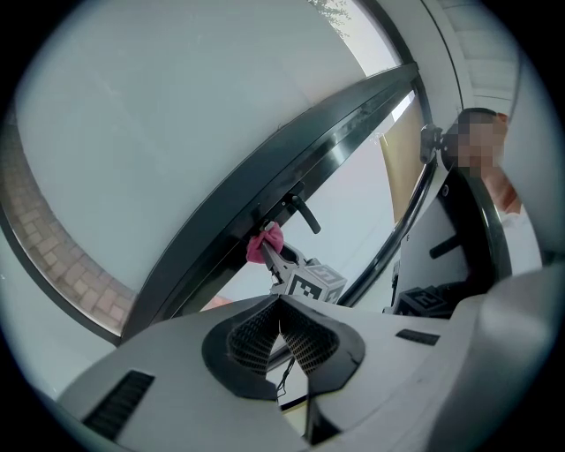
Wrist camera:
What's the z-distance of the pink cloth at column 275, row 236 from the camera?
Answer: Roughly 30.3 centimetres.
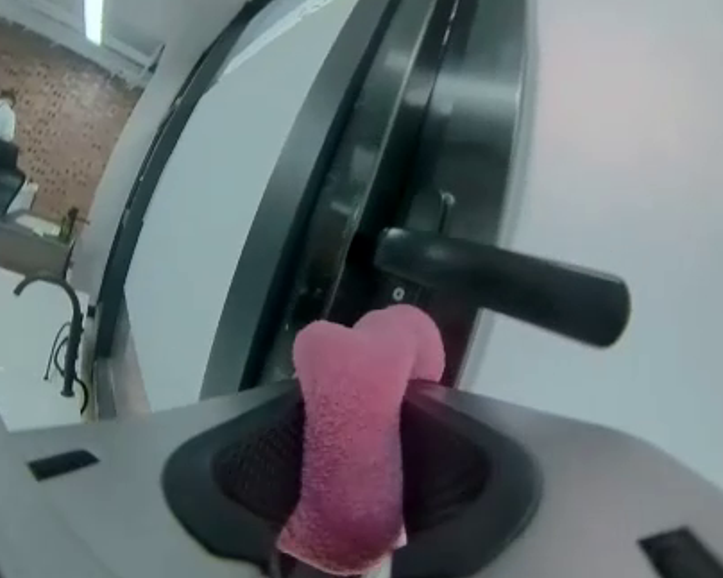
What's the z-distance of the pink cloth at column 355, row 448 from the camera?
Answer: Roughly 9.2 centimetres.
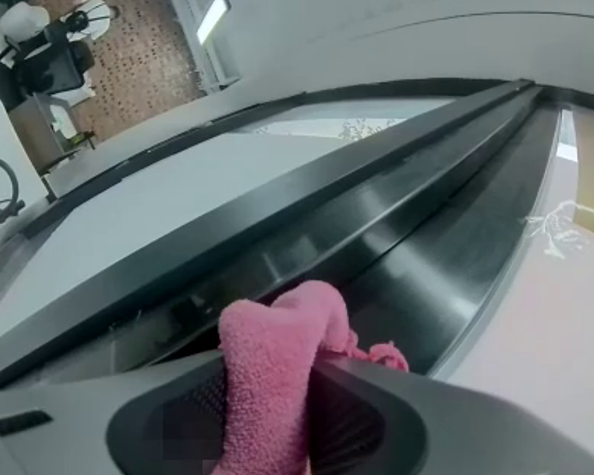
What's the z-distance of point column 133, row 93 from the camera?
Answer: Roughly 287.2 centimetres.
